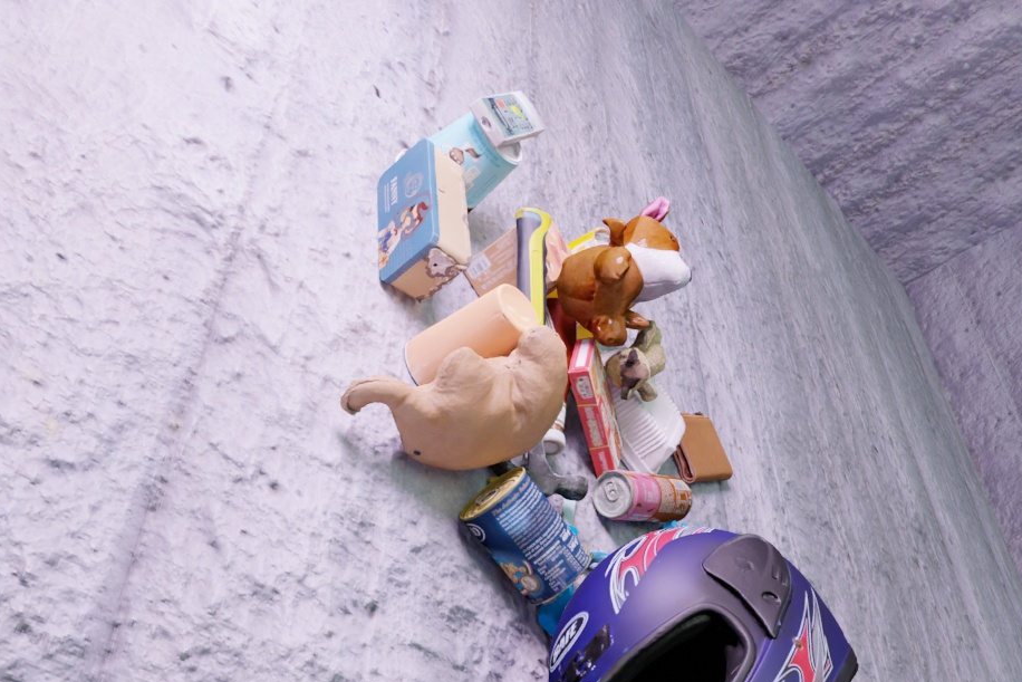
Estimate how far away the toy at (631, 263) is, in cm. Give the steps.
Edge pixels: (668, 204), (563, 313)
Physical size ≈ 17.7 cm
Apparent size = √((668 - 563)² + (313 - 204)²) = 151 px
Focal length ≈ 1020 px
Distance from the camera = focal length · physical size / apparent size = 1020 · 17.7 / 151 = 119.6 cm
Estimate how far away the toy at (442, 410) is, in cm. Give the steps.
Edge pixels: (343, 409), (563, 343)
Physical size ≈ 21.1 cm
Apparent size = √((563 - 343)² + (409 - 343)²) = 230 px
Distance from the camera = focal length · physical size / apparent size = 1020 · 21.1 / 230 = 93.6 cm
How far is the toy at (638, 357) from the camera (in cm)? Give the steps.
Edge pixels: (649, 321), (649, 401)
Physical size ≈ 9.8 cm
Apparent size = 401 - 321 = 80 px
Distance from the camera = focal length · physical size / apparent size = 1020 · 9.8 / 80 = 125.0 cm
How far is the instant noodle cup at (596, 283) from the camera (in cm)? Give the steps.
Edge pixels: (607, 220), (607, 346)
Physical size ≈ 16.4 cm
Apparent size = 346 - 220 = 126 px
Distance from the camera = focal length · physical size / apparent size = 1020 · 16.4 / 126 = 132.8 cm
